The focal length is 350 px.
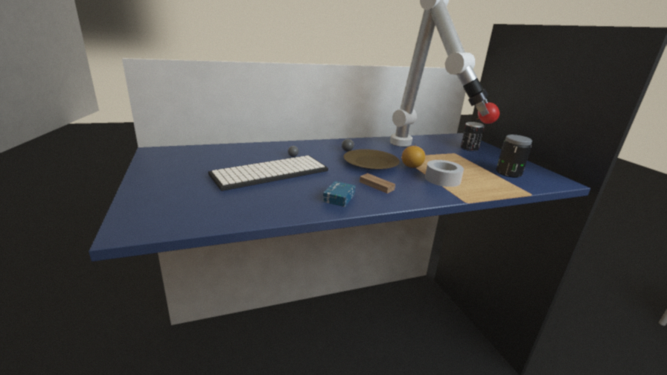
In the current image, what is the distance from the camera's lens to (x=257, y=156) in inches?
49.07

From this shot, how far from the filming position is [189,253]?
1576 mm

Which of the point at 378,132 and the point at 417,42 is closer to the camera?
the point at 417,42

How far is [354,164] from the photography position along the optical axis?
1184mm

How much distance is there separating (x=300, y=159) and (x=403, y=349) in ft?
3.569

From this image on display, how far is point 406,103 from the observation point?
4.568 ft

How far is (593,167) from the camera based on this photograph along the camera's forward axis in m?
1.185

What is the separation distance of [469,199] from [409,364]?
0.959 meters

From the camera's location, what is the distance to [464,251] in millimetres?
1849

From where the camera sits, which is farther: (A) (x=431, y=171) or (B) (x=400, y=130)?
(B) (x=400, y=130)

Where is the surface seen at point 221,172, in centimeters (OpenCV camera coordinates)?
(-34.3, -4.7, 105.7)

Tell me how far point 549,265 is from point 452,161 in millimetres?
577

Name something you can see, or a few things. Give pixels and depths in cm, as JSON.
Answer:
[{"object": "box", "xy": [339, 193], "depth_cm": 94.2}, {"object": "plate", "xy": [371, 158], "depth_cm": 128.7}, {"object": "keyboard", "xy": [265, 172], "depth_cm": 107.8}, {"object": "block", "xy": [377, 183], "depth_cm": 104.7}]

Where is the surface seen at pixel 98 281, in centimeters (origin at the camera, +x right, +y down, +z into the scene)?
(-132.4, 53.1, 195.0)

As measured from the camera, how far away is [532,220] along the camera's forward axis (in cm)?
143.4

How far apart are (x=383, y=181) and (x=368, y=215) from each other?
195 millimetres

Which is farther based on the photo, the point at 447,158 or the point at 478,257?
the point at 478,257

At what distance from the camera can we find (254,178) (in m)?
1.031
